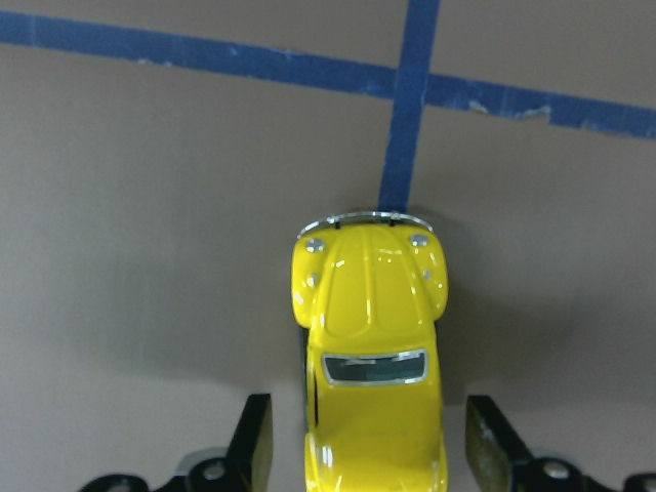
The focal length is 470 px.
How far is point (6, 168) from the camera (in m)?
0.16
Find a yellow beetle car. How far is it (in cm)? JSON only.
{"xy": [370, 289], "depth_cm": 13.5}
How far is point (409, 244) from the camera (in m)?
0.14
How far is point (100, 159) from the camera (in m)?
0.16
